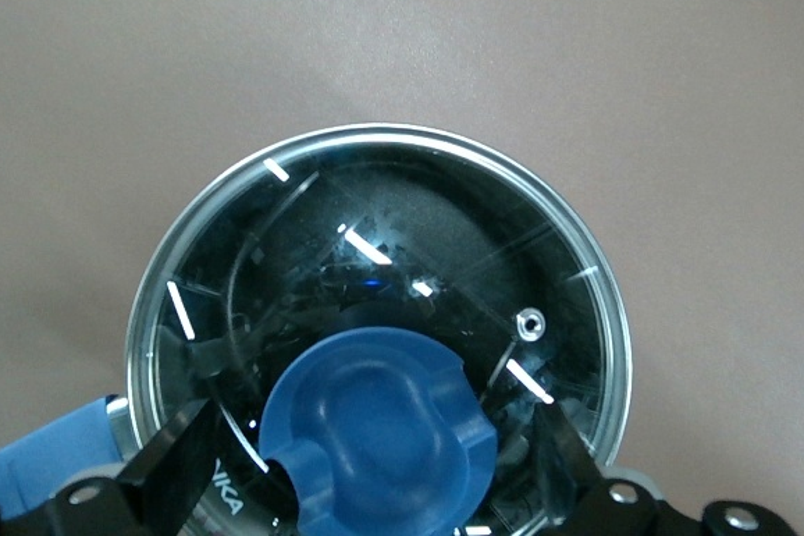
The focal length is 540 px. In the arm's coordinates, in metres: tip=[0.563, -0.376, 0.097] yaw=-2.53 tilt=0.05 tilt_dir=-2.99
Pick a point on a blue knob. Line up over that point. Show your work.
Blue knob: pixel (377, 426)
Going straight down, the gripper lands at: (376, 411)
Offset right in the picture ≈ 0.000 m
Offset up in the picture ≈ 0.007 m (measured parallel to the ground, though from here the point appears below the landing spot)
Picture right, in the arm's axes = (cos(yaw), sin(yaw)) = (cos(-2.53), sin(-2.53)) = (-0.819, -0.574)
Picture up, in the arm's axes = (-sin(yaw), cos(yaw)) = (0.574, -0.819)
Move = offset right × picture right + offset up × picture up = 0.000 × (-0.819, -0.574) + 0.007 × (0.574, -0.819) = (0.004, -0.006) m
Target = tip + move = (0.563, -0.376) + (0.004, -0.006) = (0.567, -0.382) m
Length of the move = √(0.004² + (-0.006)²) = 0.007 m
Lined up already (within 0.02 m)? 0.007 < 0.02, so yes
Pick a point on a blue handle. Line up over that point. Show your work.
Blue handle: pixel (39, 465)
Going straight down, the gripper lands at: (376, 411)
Offset right in the picture ≈ -0.117 m
Offset up in the picture ≈ -0.026 m
Picture right, in the arm's axes = (cos(yaw), sin(yaw)) = (cos(-2.53), sin(-2.53)) = (-0.819, -0.574)
Picture up, in the arm's axes = (-sin(yaw), cos(yaw)) = (0.574, -0.819)
Move = offset right × picture right + offset up × picture up = -0.117 × (-0.819, -0.574) + (-0.026) × (0.574, -0.819) = (0.081, 0.088) m
Target = tip + move = (0.563, -0.376) + (0.081, 0.088) = (0.644, -0.288) m
Length of the move = √(0.081² + 0.088²) = 0.120 m
Lined up already (within 0.02 m)? 0.120 ≥ 0.02, so no
